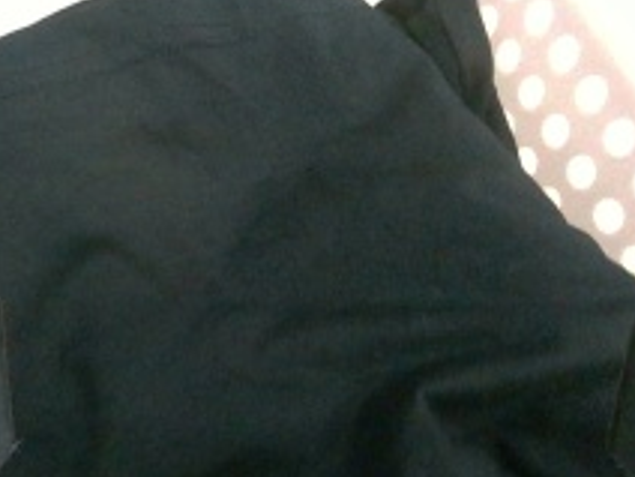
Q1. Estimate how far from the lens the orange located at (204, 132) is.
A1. No orange in this image

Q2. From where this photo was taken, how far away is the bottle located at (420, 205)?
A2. No bottle visible

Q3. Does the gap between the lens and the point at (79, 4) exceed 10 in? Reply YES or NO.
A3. NO

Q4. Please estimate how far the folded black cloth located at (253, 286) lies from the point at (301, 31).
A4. About 3.3 in

